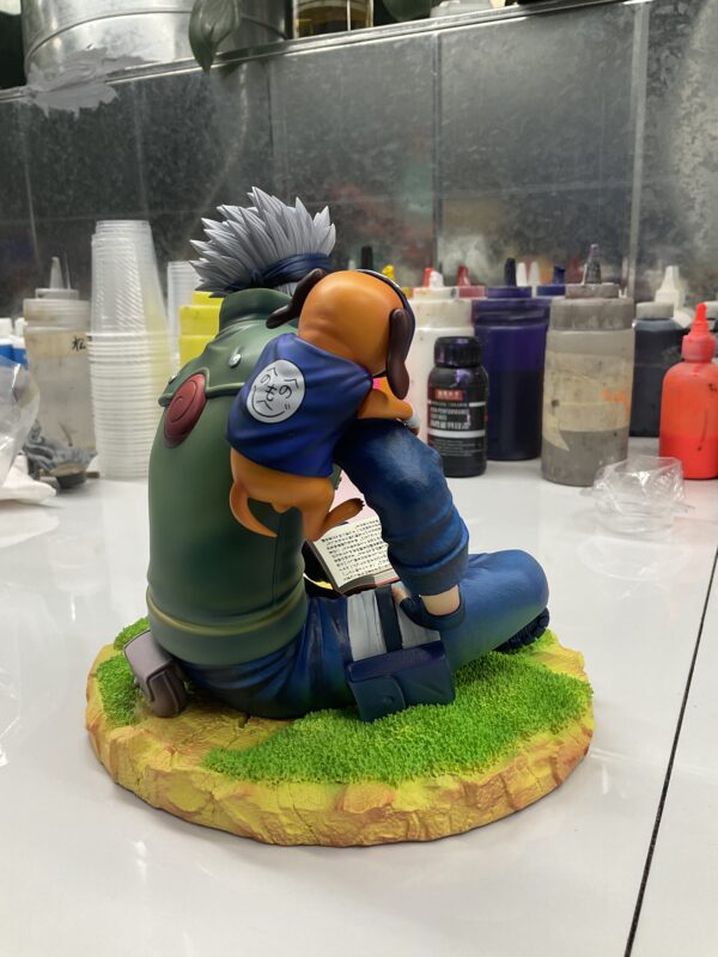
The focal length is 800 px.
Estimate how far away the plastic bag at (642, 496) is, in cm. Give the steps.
Opposite edges: (589, 496), (684, 496)
True size ≈ 6.3 cm
Apparent size = 684 - 589 = 95 px
Distance = focal length · true size / apparent size = 800 · 6.3 / 95 = 53.1 cm
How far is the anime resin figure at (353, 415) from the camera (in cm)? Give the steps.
Opposite edges: (295, 200), (295, 718)
True size ≈ 20.1 cm
Apparent size = 718 - 200 = 518 px
Distance = focal length · true size / apparent size = 800 · 20.1 / 518 = 31.0 cm
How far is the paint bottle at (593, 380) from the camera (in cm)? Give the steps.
Opposite edges: (593, 244), (579, 487)
True size ≈ 19.0 cm
Apparent size = √((593 - 579)² + (487 - 244)²) = 243 px
Distance = focal length · true size / apparent size = 800 · 19.0 / 243 = 62.6 cm
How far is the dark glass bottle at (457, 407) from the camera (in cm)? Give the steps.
Opposite edges: (457, 335), (457, 478)
True size ≈ 11.7 cm
Apparent size = 478 - 335 = 143 px
Distance = focal length · true size / apparent size = 800 · 11.7 / 143 = 65.5 cm
